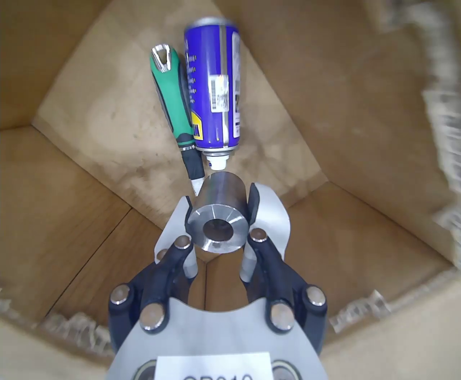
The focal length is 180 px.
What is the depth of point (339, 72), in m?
0.087
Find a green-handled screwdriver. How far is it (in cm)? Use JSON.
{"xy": [172, 105], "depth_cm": 15.9}
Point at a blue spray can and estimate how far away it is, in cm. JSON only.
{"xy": [215, 98], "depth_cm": 14.2}
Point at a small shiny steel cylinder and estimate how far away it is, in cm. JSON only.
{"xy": [219, 220], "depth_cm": 10.4}
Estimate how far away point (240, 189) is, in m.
0.123
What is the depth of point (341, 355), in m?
0.116
